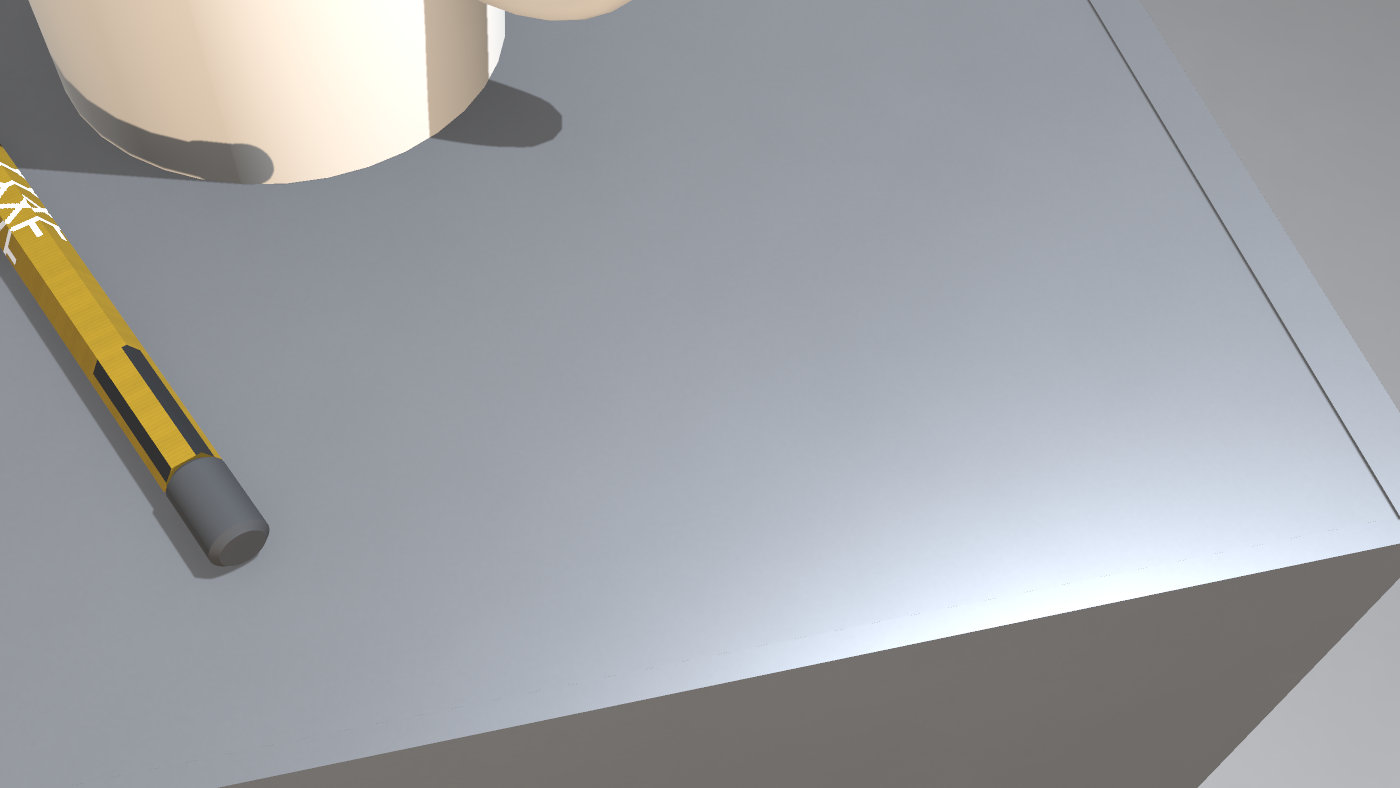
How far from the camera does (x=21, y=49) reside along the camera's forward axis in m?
0.241

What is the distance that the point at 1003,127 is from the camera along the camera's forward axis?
244 mm

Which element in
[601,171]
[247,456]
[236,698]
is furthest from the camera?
[601,171]

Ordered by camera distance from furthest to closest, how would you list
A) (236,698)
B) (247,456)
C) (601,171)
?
(601,171) > (247,456) > (236,698)

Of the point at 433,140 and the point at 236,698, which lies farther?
the point at 433,140

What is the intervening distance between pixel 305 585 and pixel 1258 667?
0.149 meters

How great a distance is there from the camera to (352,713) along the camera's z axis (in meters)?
0.177

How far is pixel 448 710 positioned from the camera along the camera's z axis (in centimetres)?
17.8

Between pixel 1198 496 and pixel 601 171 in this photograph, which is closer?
pixel 1198 496

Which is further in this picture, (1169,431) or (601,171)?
(601,171)

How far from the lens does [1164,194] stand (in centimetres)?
23.7

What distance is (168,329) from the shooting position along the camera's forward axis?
0.209m

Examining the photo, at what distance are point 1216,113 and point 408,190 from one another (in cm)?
177.2

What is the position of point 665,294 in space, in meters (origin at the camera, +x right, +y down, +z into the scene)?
(-0.005, -0.015, 0.218)

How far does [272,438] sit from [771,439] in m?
0.070

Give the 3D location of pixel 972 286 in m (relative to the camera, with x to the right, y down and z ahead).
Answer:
(0.043, -0.017, 0.223)

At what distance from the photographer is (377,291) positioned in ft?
0.707

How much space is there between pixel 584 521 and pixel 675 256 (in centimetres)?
5.0

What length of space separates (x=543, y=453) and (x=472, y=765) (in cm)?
4.3

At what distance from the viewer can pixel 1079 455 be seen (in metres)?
0.205

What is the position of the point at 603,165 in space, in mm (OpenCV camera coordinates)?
(-16, -37, 233)

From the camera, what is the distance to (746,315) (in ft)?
0.712

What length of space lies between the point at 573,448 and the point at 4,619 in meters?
0.076
